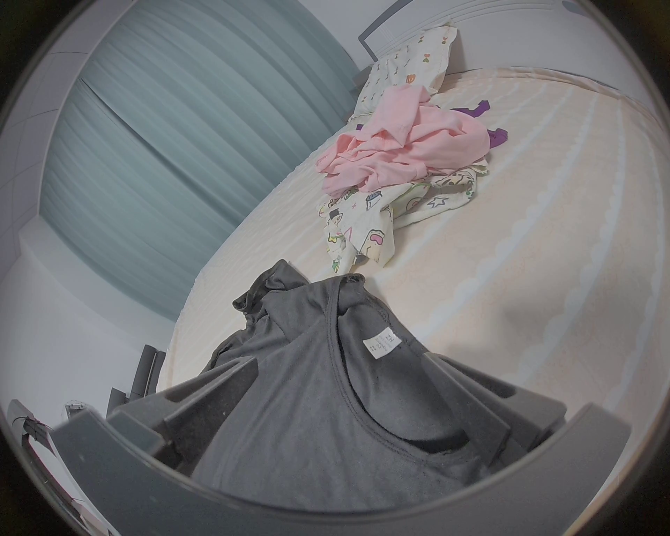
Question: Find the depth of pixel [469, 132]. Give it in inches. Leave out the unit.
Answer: 5.8

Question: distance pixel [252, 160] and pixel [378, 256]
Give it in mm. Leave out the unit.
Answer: 1462

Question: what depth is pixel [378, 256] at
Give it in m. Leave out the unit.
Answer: 0.176

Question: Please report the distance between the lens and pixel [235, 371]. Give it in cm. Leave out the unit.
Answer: 7.0

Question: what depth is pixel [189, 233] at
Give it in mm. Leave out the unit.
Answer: 1358

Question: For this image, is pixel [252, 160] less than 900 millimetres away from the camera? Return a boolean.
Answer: False

